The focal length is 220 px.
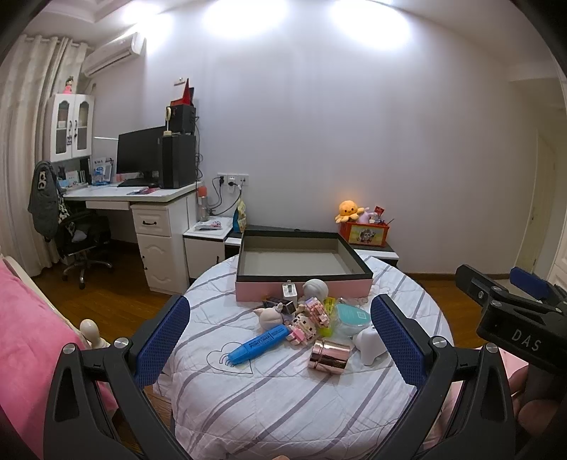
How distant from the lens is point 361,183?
5.016 feet

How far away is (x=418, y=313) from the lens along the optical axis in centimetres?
36.7

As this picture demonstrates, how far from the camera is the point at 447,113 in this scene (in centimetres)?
122.9

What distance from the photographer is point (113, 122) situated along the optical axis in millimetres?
1477

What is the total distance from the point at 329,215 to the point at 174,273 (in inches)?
46.99

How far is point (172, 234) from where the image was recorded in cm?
123.6

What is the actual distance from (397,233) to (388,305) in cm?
179.8

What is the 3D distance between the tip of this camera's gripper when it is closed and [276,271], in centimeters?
38.4

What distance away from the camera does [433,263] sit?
5.524 feet

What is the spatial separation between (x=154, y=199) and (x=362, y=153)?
1.44 m

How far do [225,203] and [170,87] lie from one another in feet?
3.73

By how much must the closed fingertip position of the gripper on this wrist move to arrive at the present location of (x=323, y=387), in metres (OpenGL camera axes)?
(0.060, -0.172, -0.102)

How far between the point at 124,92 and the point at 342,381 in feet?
8.13

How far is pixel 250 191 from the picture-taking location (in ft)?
5.32

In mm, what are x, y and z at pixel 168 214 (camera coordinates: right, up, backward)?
(-647, 109, -1169)

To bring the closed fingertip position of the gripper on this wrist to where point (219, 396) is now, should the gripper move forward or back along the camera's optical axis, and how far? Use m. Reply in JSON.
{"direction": "forward", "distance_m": 0.083}

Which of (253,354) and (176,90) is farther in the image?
(176,90)

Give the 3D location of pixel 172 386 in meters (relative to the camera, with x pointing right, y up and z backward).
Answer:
(-0.152, -0.221, -0.229)

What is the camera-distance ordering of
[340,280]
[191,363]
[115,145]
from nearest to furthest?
[191,363]
[340,280]
[115,145]

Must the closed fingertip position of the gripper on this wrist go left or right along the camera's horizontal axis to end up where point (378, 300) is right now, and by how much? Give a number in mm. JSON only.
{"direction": "right", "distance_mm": 53}

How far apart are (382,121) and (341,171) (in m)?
0.53

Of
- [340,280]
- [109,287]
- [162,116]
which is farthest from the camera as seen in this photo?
[162,116]

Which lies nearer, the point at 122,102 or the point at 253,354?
the point at 253,354

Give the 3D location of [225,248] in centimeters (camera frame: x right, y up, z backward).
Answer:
(-34.2, -10.6, -140.5)

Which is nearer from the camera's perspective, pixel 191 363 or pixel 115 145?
pixel 191 363

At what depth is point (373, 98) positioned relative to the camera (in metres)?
1.30

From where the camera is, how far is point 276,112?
140.4 centimetres
